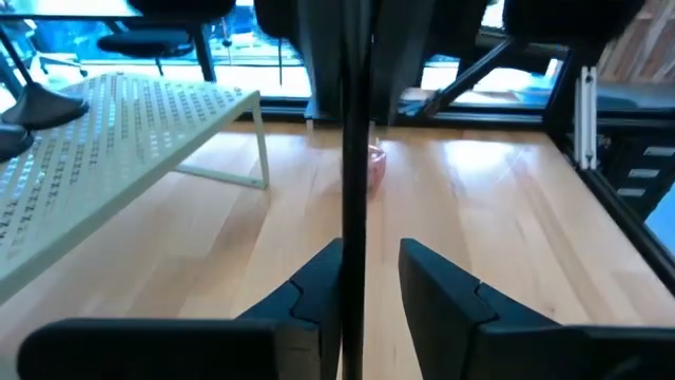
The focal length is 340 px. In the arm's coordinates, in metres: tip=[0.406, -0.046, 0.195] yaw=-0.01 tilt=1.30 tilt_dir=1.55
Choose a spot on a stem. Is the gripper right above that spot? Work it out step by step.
Stem: pixel (353, 158)
Going straight down, the gripper lands at: (372, 252)
Gap right in the picture: about -0.008 m
Gap up in the picture: about -0.010 m, ignoring height (the point only appears above the landing spot because of the viewpoint)
Picture right, in the arm's axes = (cos(yaw), sin(yaw)) = (cos(-0.01), sin(-0.01)) = (1.000, -0.010)
Picture up, in the arm's axes = (-sin(yaw), cos(yaw)) = (0.010, 1.000)
Move = gap right * picture right + gap up * picture up = -0.008 * (1.000, -0.010) + (-0.010) * (0.010, 1.000) = (-0.008, -0.010) m
Target = tip + move = (0.406, -0.046) + (-0.008, -0.010) = (0.398, -0.056) m
Distance to move = sqrt((-0.008)^2 + (-0.010)^2) = 0.013 m
Lined up (within 0.02 m)? 0.013 < 0.02, so yes
